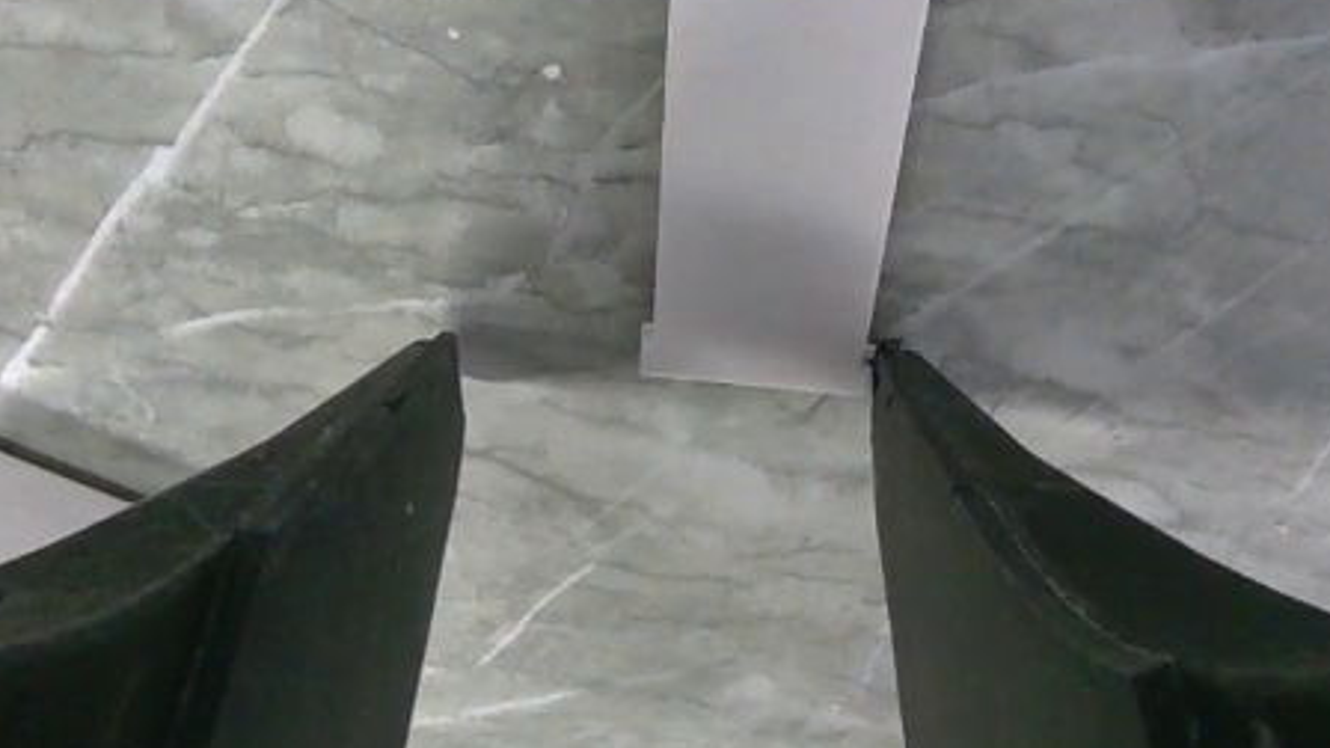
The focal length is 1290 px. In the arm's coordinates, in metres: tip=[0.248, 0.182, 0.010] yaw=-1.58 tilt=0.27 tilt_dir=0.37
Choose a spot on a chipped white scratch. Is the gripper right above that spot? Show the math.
Chipped white scratch: pixel (586, 571)
Going straight down, the gripper lands at: (662, 355)
Gap right in the image: about -0.012 m
Gap up in the image: about -0.041 m
Image right, in the arm's axes = (cos(yaw), sin(yaw)) = (cos(-1.58), sin(-1.58)) = (-0.009, -1.000)
Image up, in the arm's axes = (-sin(yaw), cos(yaw)) = (1.000, -0.009)
Move = gap right * image right + gap up * image up = -0.012 * (-0.009, -1.000) + (-0.041) * (1.000, -0.009) = (-0.041, 0.012) m
Target = tip + move = (0.248, 0.182) + (-0.041, 0.012) = (0.207, 0.194) m
Length of the move = sqrt((-0.041)^2 + 0.012^2) = 0.043 m
Lined up (within 0.02 m)? 0.043 >= 0.02, so no
